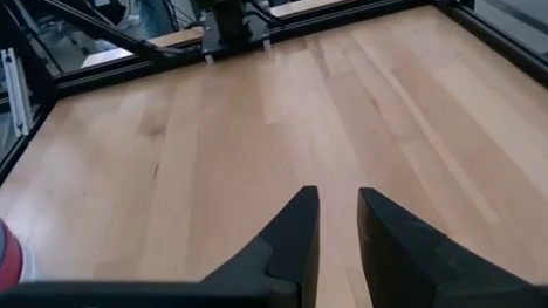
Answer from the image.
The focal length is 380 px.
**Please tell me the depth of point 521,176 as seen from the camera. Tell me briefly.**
Point 521,176 appears at a camera distance of 13.4 inches.

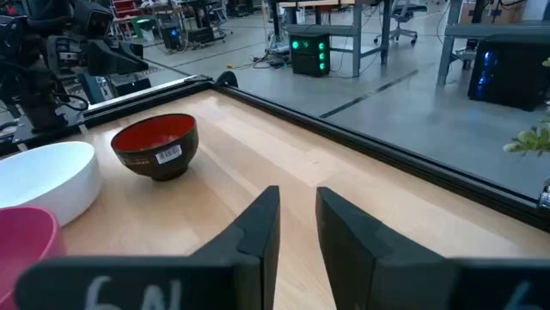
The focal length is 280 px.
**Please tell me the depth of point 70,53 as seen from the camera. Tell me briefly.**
Point 70,53 appears at a camera distance of 16.7 inches.

